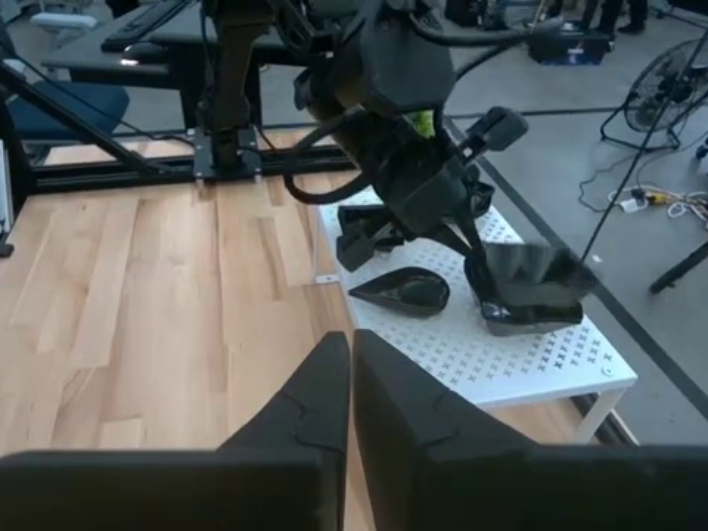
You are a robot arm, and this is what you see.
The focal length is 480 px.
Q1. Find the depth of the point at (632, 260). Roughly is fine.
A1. approximately 225 centimeters

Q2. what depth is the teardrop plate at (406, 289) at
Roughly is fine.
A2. approximately 46 centimeters

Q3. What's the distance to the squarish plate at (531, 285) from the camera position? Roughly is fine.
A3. approximately 44 centimeters

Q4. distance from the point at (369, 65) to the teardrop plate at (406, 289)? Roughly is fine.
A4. approximately 22 centimeters

